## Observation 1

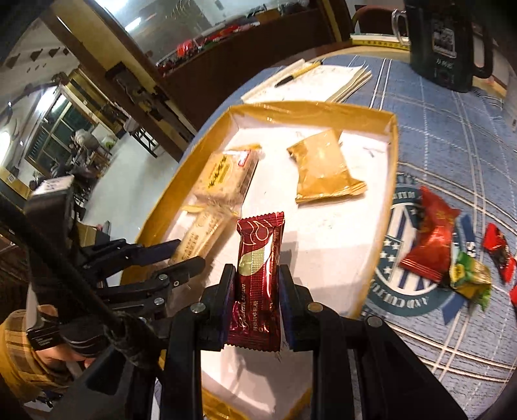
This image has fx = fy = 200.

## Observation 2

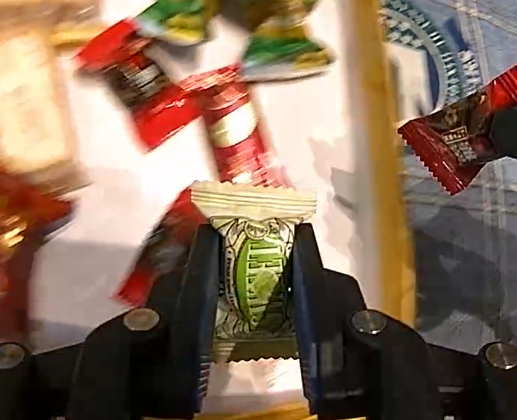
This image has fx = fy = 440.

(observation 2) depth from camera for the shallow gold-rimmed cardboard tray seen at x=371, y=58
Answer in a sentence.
The shallow gold-rimmed cardboard tray seen at x=371, y=58 is at a depth of 0.218 m.
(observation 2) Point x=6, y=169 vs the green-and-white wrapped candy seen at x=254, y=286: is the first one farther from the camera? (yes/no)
yes
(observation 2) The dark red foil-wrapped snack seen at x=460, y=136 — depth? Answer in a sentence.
From the lens, the dark red foil-wrapped snack seen at x=460, y=136 is about 0.146 m away.
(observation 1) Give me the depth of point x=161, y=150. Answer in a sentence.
Point x=161, y=150 appears at a camera distance of 2.194 m.
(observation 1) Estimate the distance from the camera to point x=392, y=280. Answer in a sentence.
The camera is separated from point x=392, y=280 by 0.129 m.
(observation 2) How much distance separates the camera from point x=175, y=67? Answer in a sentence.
The range from the camera to point x=175, y=67 is 0.215 m.
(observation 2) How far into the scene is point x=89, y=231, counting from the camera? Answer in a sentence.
The camera is separated from point x=89, y=231 by 0.192 m.
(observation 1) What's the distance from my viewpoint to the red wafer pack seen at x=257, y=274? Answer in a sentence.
The range from the camera to the red wafer pack seen at x=257, y=274 is 0.113 m.
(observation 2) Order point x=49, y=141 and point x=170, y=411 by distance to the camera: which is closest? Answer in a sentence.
Measured from the camera, the closer of point x=49, y=141 and point x=170, y=411 is point x=170, y=411.
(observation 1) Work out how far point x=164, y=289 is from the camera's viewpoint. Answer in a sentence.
The distance between the camera and point x=164, y=289 comes out to 0.129 m.
